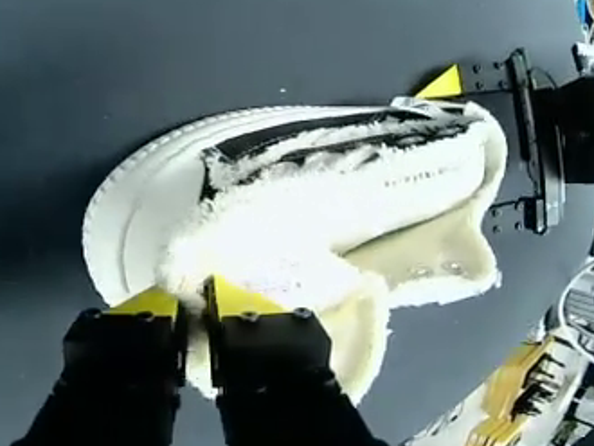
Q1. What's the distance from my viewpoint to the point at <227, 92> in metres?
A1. 0.189 m

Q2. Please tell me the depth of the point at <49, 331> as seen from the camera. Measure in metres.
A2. 0.170 m

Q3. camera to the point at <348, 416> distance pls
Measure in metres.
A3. 0.066 m

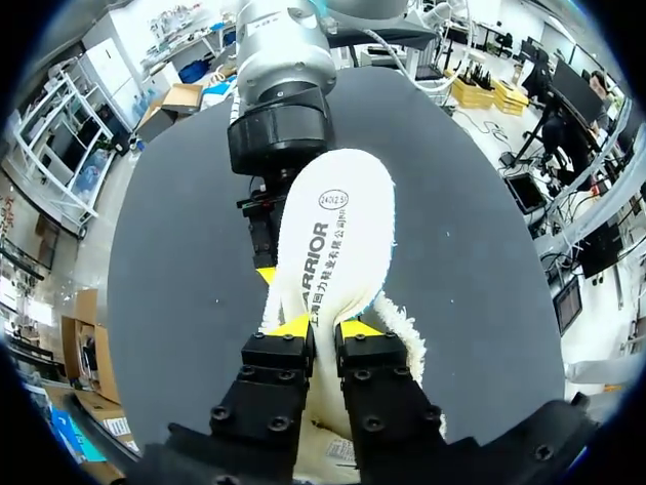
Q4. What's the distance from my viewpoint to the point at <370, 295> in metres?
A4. 0.090 m

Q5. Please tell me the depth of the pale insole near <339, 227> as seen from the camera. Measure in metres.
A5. 0.095 m

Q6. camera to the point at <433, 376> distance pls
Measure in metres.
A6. 0.162 m

